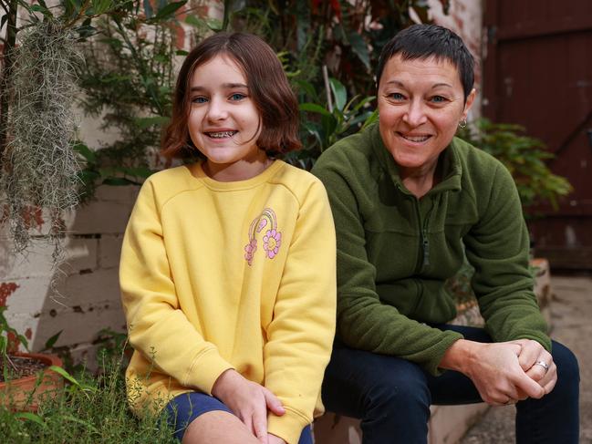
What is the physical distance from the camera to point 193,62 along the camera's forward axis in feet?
4.22

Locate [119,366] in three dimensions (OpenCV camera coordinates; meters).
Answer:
(-0.31, 0.25, 1.14)

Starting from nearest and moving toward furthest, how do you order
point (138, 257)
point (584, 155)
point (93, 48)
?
1. point (138, 257)
2. point (93, 48)
3. point (584, 155)

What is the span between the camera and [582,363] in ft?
9.73

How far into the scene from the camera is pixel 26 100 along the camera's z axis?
1312mm

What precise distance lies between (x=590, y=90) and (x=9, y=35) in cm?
489

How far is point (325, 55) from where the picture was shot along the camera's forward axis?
2.55m

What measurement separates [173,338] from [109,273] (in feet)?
2.55

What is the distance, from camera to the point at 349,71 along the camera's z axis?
251cm

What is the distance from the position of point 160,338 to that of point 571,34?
198 inches

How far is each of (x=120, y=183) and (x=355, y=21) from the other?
1364 millimetres

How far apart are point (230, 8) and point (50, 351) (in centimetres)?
107

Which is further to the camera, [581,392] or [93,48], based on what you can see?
[581,392]

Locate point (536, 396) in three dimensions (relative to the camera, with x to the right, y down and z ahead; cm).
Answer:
(46, 33, 125)

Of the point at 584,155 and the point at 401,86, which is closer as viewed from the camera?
the point at 401,86

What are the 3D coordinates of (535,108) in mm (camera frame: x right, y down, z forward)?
(1972, -937, 5398)

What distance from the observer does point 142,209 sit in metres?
1.26

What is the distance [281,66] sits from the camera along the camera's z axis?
1.33m

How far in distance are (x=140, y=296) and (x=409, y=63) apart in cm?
71

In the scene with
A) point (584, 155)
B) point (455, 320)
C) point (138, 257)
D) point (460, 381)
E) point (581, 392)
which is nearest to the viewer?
point (138, 257)

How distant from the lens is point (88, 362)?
1816 mm

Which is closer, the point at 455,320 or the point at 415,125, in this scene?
the point at 415,125

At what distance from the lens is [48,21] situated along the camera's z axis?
1319 millimetres
